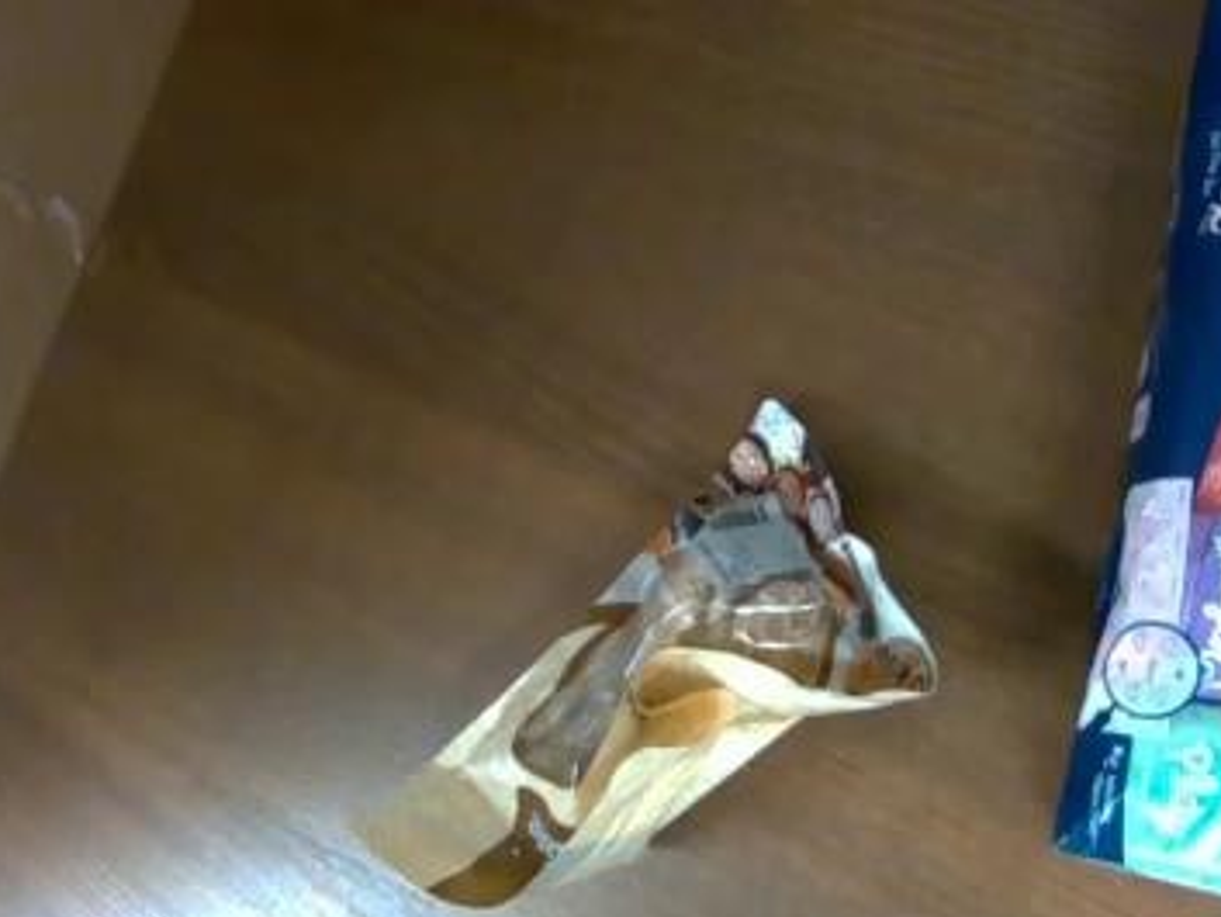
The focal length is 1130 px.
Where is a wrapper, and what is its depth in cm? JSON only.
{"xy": [748, 634], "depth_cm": 36.7}
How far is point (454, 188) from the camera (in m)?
0.48
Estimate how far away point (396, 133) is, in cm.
49.5
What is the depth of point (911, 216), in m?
0.41
